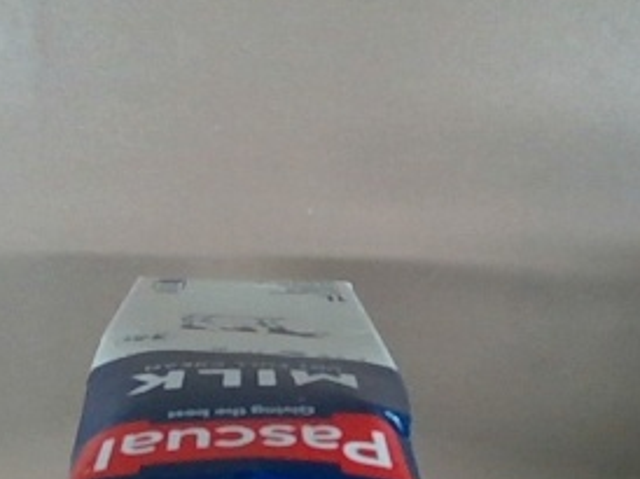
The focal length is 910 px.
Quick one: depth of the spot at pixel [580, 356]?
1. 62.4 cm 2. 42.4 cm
2. 42.4 cm
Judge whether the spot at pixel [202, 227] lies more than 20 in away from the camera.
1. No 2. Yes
1. No
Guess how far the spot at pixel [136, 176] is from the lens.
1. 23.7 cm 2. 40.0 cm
2. 40.0 cm
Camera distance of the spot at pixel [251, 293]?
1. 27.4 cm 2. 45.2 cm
1. 27.4 cm
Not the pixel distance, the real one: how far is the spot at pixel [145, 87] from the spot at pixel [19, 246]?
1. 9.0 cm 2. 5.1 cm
1. 9.0 cm
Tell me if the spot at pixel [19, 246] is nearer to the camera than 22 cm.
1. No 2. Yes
1. No
